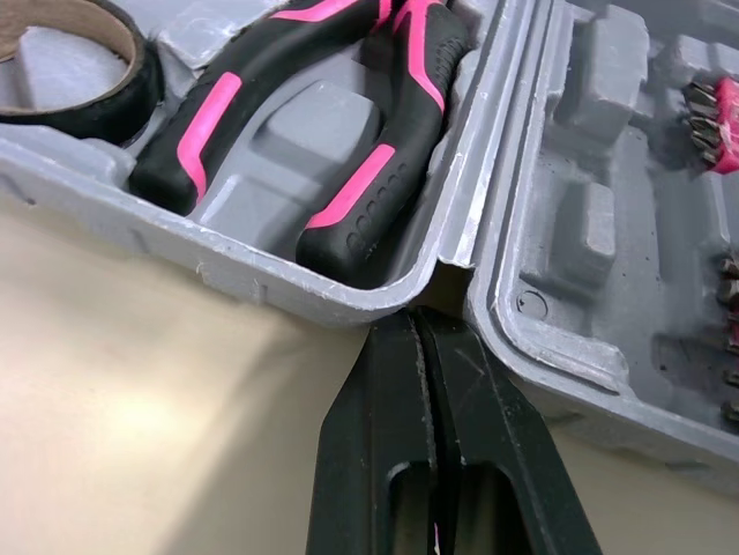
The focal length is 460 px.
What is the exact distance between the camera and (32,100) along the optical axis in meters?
0.089

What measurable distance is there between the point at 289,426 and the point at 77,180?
0.055 meters

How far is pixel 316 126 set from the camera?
0.347 feet

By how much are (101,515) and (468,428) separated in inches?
2.25

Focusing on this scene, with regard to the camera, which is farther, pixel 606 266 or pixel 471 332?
pixel 606 266

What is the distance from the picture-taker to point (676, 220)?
0.118 metres

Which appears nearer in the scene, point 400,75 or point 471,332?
point 471,332

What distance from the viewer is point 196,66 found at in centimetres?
9.8

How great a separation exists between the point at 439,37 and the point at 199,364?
0.324 ft

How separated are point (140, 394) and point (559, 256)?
9.1 cm

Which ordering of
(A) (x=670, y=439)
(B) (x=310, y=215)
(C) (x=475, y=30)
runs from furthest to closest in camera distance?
(C) (x=475, y=30), (B) (x=310, y=215), (A) (x=670, y=439)

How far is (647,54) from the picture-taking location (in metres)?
0.157

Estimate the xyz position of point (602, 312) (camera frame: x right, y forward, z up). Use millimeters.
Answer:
(51, 103, -7)

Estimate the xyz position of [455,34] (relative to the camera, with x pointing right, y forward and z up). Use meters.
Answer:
(0.022, 0.122, 0.066)

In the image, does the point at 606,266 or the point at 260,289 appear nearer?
the point at 260,289

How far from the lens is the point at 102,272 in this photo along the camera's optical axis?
0.085 meters

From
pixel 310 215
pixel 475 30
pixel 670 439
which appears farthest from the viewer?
pixel 475 30

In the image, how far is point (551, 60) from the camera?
0.124 metres

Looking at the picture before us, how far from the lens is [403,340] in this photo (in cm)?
7.9

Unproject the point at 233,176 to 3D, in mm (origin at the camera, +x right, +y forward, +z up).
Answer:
(-30, 97, 22)

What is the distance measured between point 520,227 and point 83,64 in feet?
0.320

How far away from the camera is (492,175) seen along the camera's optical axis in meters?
0.096

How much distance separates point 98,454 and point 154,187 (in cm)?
4.6
